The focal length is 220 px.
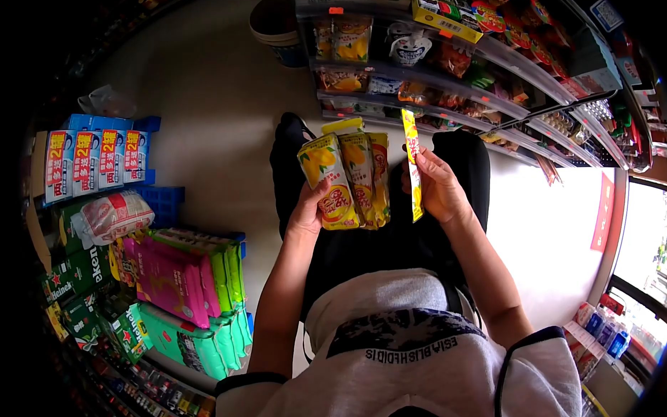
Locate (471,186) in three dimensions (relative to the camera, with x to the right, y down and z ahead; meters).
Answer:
(0.298, -0.054, 0.412)

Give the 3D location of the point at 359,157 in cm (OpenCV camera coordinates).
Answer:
(3.7, -7.6, 32.1)

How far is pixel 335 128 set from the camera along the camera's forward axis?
1.151ft

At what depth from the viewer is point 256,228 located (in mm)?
1009

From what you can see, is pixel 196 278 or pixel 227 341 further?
pixel 227 341

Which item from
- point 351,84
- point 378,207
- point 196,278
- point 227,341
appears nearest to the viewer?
point 378,207

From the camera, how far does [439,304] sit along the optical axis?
26.9cm

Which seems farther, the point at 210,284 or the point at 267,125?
the point at 267,125

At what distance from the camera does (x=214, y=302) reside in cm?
71.2

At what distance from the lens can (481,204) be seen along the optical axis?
0.399m

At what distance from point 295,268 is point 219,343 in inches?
28.45

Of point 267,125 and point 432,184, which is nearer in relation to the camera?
point 432,184

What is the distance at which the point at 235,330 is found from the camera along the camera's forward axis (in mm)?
769

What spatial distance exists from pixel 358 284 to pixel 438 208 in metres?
0.172

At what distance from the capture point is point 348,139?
1.078 feet

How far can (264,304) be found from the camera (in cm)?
33.4

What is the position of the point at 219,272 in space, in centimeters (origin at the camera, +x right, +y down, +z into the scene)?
(-44.8, 24.0, 74.7)

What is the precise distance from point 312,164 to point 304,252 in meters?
0.152

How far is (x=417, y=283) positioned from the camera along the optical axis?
29.9 centimetres

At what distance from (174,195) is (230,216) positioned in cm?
34.4

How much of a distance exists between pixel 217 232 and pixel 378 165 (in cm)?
93.3

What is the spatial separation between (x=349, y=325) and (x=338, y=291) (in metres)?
0.105

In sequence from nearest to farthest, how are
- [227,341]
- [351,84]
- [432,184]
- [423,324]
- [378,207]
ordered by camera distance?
[423,324] < [432,184] < [378,207] < [351,84] < [227,341]
